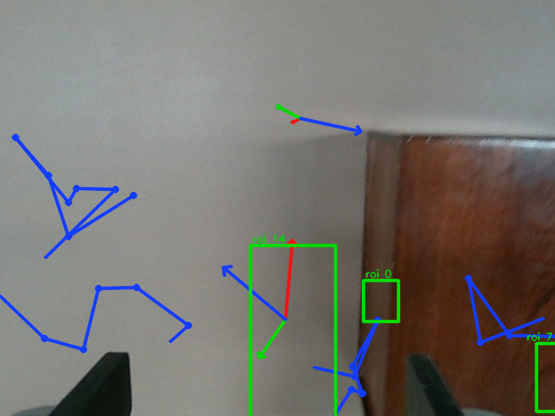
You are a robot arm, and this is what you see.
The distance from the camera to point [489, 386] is 42.2 centimeters.
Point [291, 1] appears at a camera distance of 57.5 centimeters.
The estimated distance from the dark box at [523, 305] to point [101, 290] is 52.7 centimeters.
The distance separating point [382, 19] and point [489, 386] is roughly 43.0 centimeters.
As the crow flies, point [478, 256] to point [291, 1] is 37.9 centimeters.
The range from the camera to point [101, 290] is 65.7 centimeters.
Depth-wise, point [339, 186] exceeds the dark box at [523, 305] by 20.3 centimeters.
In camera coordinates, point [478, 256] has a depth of 40.2 centimeters.
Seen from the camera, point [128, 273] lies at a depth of 65.0 centimeters.
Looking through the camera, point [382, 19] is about 57.1 centimeters away.
